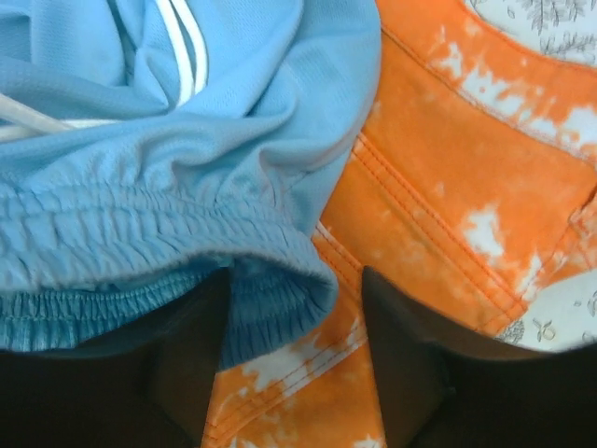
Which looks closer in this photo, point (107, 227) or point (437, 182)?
point (107, 227)

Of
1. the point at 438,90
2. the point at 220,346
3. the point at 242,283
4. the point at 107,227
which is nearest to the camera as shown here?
the point at 107,227

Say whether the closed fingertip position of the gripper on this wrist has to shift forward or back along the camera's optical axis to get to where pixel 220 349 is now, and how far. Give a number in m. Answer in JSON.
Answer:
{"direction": "back", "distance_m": 0.029}

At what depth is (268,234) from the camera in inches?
4.88

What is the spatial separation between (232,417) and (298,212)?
0.376 feet

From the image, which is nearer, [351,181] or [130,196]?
[130,196]

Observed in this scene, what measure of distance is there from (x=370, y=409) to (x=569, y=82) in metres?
0.17

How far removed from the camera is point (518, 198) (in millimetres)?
153

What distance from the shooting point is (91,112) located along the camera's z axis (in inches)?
5.94

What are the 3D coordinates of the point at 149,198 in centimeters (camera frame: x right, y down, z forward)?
(-4.5, -0.9, 11.1)

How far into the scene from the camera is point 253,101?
0.15 m

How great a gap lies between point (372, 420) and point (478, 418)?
134 millimetres

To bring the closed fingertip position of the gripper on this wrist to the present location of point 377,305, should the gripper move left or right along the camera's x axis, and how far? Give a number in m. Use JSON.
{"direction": "right", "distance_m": 0.025}

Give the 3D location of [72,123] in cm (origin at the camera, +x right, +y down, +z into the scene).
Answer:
(-8.8, -4.1, 14.1)

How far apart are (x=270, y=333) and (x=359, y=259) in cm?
5.5

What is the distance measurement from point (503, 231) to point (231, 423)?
16.2cm

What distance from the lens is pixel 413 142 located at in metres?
0.17

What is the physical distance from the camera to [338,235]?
18.0cm

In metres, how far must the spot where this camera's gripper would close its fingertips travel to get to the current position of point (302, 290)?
0.008

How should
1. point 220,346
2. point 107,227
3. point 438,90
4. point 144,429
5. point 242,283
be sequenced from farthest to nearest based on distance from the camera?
1. point 438,90
2. point 242,283
3. point 220,346
4. point 107,227
5. point 144,429

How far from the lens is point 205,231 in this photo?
113 millimetres

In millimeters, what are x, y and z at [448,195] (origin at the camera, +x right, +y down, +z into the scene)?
(67, -15, 164)

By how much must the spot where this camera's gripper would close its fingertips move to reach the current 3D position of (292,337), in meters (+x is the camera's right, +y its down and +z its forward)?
(-0.001, 0.026, 0.004)

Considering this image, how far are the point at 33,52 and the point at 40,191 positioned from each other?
0.12 metres

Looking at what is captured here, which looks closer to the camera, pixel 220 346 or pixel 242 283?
pixel 220 346

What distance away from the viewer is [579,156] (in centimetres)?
14.7

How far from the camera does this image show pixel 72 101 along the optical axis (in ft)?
0.47
